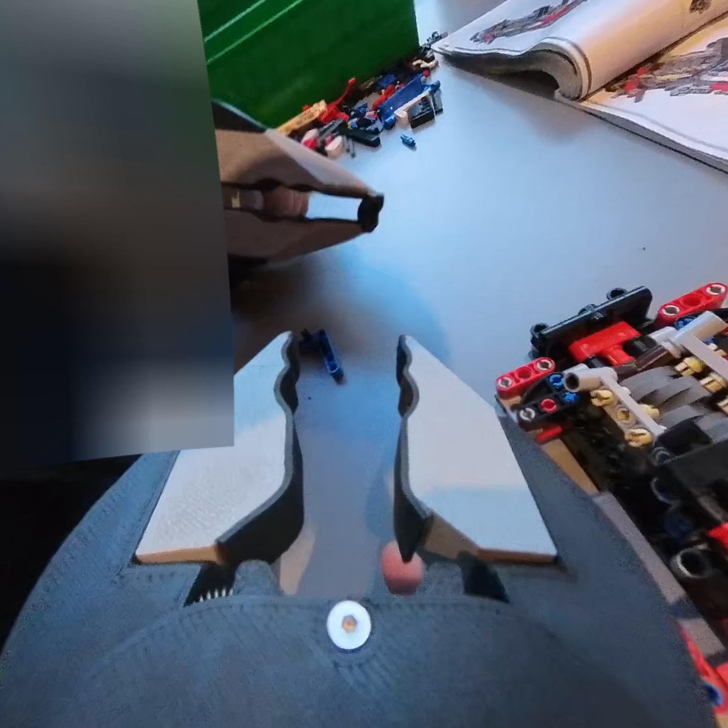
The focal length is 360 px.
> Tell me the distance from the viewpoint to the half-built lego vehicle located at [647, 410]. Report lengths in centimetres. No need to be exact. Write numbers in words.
twelve centimetres
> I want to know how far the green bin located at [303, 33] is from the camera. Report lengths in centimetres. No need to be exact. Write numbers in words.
forty-three centimetres
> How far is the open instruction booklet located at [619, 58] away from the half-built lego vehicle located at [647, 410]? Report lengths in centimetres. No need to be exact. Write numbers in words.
twenty-eight centimetres
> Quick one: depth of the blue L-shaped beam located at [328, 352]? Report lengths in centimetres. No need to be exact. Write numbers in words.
twenty-three centimetres
